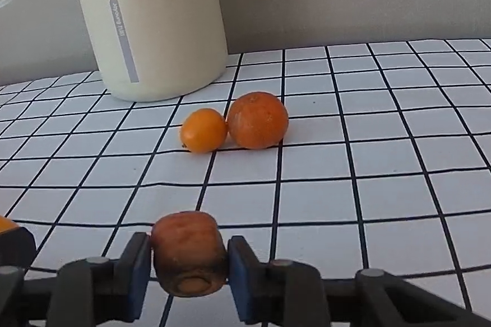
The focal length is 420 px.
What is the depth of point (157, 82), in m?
0.380
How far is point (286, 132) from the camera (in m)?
0.306
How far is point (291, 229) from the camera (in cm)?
21.9
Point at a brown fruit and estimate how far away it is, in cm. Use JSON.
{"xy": [187, 252], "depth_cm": 13.1}
